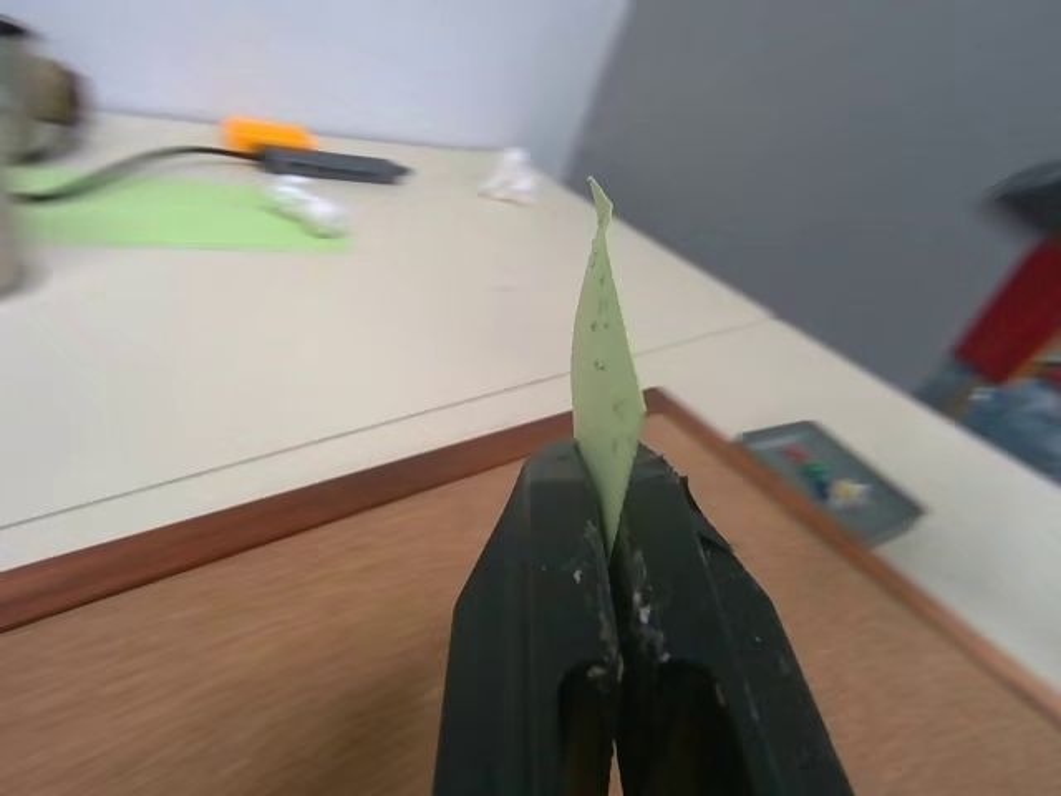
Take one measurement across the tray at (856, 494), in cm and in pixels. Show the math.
Actual size ≈ 9.8 cm
Edges: (770, 426), (905, 533)
Size in pixels = √((905 − 770)² + (533 − 426)²) = 172 px
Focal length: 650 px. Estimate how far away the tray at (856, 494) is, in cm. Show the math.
Distance = focal length × actual size / size in pixels = 650 × 9.8 / 172 = 37.0 cm
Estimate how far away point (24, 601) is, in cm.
16.8
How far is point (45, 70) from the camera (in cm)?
43.3
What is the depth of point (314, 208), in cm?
44.9
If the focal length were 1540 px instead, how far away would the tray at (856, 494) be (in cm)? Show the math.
Distance = focal length × actual size / size in pixels = 1540 × 9.8 / 172 = 87.7 cm
